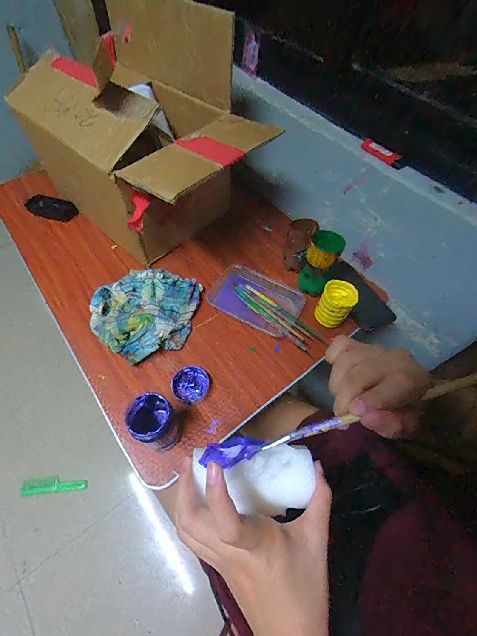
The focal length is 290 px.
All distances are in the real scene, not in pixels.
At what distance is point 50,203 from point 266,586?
0.802 m

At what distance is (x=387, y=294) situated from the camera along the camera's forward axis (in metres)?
0.583

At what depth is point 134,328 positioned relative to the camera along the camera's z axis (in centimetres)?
47.6

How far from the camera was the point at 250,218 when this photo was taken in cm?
65.3

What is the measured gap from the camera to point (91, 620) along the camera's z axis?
807 millimetres

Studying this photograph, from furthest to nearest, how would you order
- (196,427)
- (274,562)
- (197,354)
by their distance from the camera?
(197,354), (196,427), (274,562)

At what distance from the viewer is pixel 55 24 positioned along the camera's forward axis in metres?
1.132

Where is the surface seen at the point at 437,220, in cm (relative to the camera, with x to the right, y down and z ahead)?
(30.0, -14.7, 43.9)

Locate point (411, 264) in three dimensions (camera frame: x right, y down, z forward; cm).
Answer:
(30.6, -9.4, 51.5)

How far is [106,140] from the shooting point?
1.442 ft

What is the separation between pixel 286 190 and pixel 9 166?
151.5 cm

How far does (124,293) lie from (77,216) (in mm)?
301

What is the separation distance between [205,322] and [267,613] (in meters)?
0.398

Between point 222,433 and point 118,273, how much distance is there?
376 mm

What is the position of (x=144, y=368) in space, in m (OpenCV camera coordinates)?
(-0.155, 0.084, 0.481)

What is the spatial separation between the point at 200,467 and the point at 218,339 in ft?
0.958

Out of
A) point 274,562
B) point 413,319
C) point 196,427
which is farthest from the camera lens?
point 413,319

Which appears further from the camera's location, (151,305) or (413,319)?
(413,319)

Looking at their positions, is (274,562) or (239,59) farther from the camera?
(239,59)

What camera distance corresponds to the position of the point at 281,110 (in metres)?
0.557

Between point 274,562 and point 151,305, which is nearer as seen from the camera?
point 274,562

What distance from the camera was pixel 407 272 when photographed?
53.1 cm

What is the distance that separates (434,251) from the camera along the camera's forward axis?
471 mm
